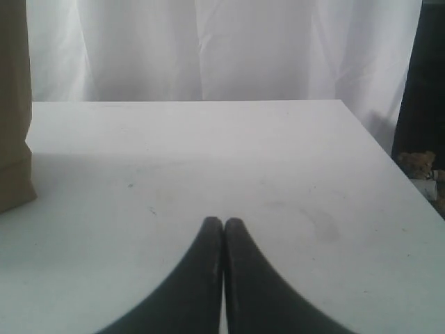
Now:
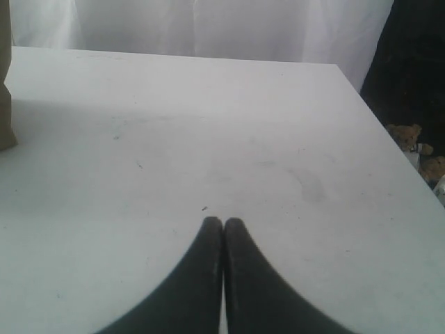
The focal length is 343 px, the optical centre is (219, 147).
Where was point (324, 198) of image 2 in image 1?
[337, 237]
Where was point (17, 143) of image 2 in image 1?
[36, 197]
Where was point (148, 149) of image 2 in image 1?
[161, 195]
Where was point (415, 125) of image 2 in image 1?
[428, 152]
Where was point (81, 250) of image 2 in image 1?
[98, 303]
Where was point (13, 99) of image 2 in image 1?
[33, 155]
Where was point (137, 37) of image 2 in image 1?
[147, 86]
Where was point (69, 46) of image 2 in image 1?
[84, 99]
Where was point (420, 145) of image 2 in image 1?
[435, 171]
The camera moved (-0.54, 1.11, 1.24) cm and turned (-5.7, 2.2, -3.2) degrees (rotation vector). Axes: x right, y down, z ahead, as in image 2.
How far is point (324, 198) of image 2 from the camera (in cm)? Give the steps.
Same point in image 1: (337, 237)
Lens distortion: small
Corrected for the turn = (337, 237) rotated by (5.7, -2.2, 3.2) degrees = (316, 206)
Parallax in x = 316 − 324 = -8 px, too small to triangulate
Depth ≈ 38.9 cm
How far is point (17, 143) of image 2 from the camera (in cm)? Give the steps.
Same point in image 1: (36, 197)
Lens distortion: small
Corrected for the turn = (36, 197) rotated by (5.7, -2.2, 3.2) degrees = (19, 152)
Parallax in y = 152 − 143 = 9 px, too small to triangulate
Depth ≈ 43.4 cm
